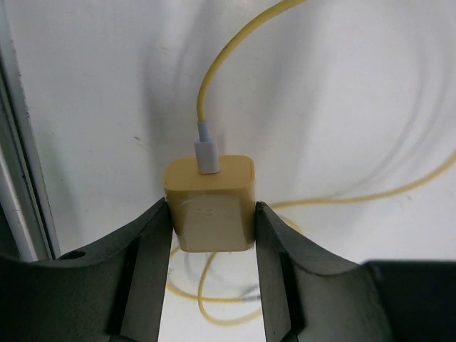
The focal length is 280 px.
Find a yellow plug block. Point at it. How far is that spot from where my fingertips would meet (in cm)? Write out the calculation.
Where the fingertips would meet: at (215, 206), depth: about 14.9 cm
Yellow plug block: at (211, 206), depth: about 12.5 cm
Ahead = object depth - fingertip depth = 12.5 - 14.9 = -2.4 cm
Right of the fingertips: about -0.1 cm
Down from the fingertips: about -0.3 cm
Distance = sqrt(ahead^2 + right^2 + down^2) = sqrt((-2.4)^2 + (-0.1)^2 + (-0.3)^2) = 2.4 cm
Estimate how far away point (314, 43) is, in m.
0.14
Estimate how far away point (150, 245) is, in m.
0.10
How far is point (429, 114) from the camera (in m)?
0.18
